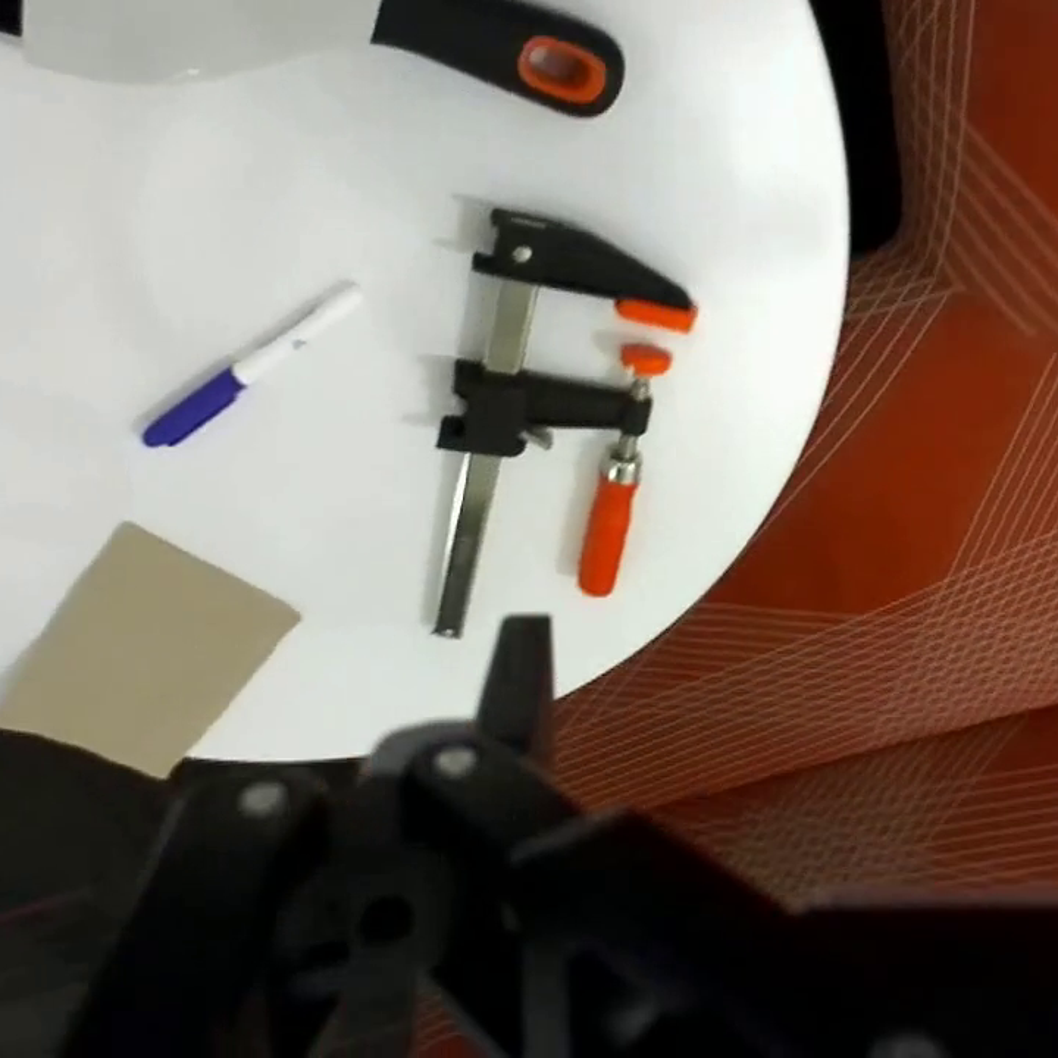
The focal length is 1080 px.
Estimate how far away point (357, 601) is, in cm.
61.9
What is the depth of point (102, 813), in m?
1.738
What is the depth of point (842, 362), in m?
0.927
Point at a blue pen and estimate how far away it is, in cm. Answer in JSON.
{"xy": [200, 406], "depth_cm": 53.2}
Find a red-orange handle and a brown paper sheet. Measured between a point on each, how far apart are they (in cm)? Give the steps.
Red-orange handle: pixel (606, 534), depth ≈ 60.1 cm
Brown paper sheet: pixel (149, 651), depth ≈ 62.0 cm
Gap across the image ≈ 27.2 cm
Depth gap = 62.0 - 60.1 = 1.9 cm
Straight-line distance = √(gap across the image² + depth gap²) = √(27.2² + 1.9²) = 27.3 cm
